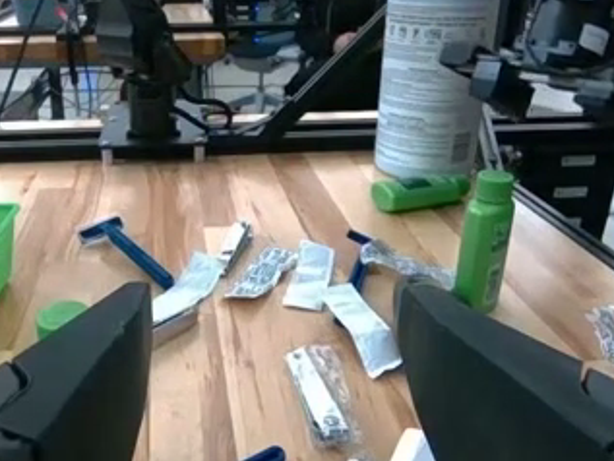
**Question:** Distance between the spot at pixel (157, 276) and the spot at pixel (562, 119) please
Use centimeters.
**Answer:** 59.6 centimeters

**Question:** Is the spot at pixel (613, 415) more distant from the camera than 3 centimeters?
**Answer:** yep

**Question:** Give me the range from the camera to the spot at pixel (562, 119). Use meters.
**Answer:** 0.836 meters

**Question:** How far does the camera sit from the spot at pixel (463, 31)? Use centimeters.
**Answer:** 64.0 centimeters

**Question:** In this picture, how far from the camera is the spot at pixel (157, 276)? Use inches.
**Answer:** 18.3 inches

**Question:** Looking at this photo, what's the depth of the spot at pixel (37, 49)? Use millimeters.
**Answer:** 1505 millimeters

